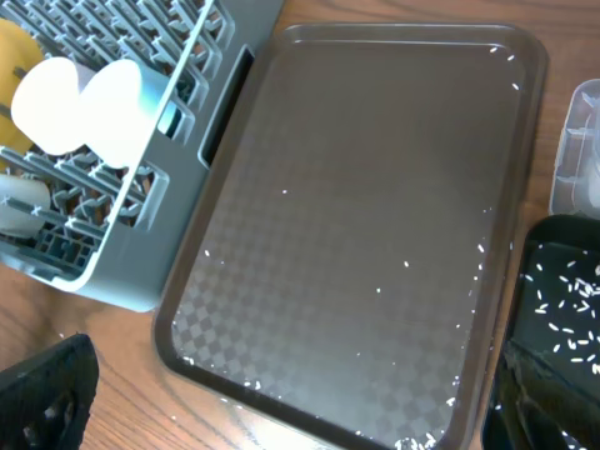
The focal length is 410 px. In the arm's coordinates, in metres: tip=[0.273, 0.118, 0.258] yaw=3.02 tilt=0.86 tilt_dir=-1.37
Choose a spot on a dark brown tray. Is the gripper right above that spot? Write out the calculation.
Dark brown tray: at (329, 310)
Going straight down, the gripper lands at: (406, 378)
Gap right in the image ~ -0.061 m
Gap up in the image ~ 0.058 m
Image right, in the arm's axes = (cos(yaw), sin(yaw)) = (cos(3.02), sin(3.02)) = (-0.993, 0.121)
Image up, in the arm's axes = (-sin(yaw), cos(yaw)) = (-0.121, -0.993)
Move = gap right * image right + gap up * image up = -0.061 * (-0.993, 0.121) + 0.058 * (-0.121, -0.993) = (0.054, -0.065) m
Target = tip + move = (0.273, 0.118) + (0.054, -0.065) = (0.327, 0.053) m
Length of the move = sqrt(0.054**2 + (-0.065)**2) = 0.085 m
Lined up (within 0.02 m)? 0.085 >= 0.02, so no
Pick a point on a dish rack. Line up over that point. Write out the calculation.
Dish rack: at (101, 250)
Going straight down, the gripper lands at: (406, 378)
Gap right in the image ~ -0.237 m
Gap up in the image ~ 0.102 m
Image right, in the arm's axes = (cos(yaw), sin(yaw)) = (cos(3.02), sin(3.02)) = (-0.993, 0.121)
Image up, in the arm's axes = (-sin(yaw), cos(yaw)) = (-0.121, -0.993)
Move = gap right * image right + gap up * image up = -0.237 * (-0.993, 0.121) + 0.102 * (-0.121, -0.993) = (0.223, -0.130) m
Target = tip + move = (0.273, 0.118) + (0.223, -0.130) = (0.496, -0.012) m
Length of the move = sqrt(0.223**2 + (-0.130)**2) = 0.258 m
Lined up to begin with (within 0.02 m)? 0.258 >= 0.02, so no
